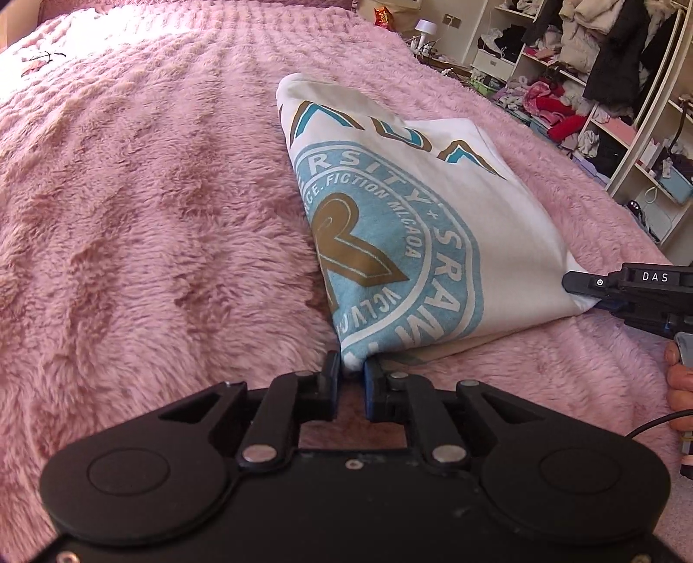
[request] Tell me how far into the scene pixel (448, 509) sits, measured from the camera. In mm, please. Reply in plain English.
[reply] Pixel (448, 509) lies at roughly 45 mm from the camera.
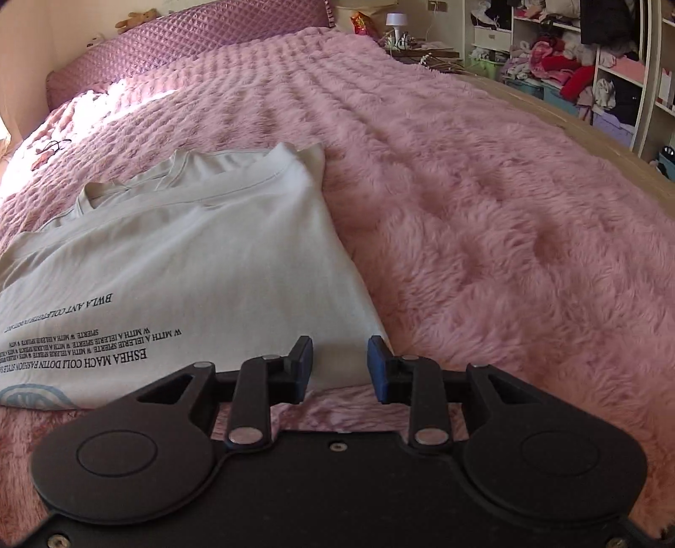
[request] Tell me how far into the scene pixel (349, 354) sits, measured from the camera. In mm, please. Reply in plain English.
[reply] Pixel (349, 354) lies at roughly 147 mm from the camera.
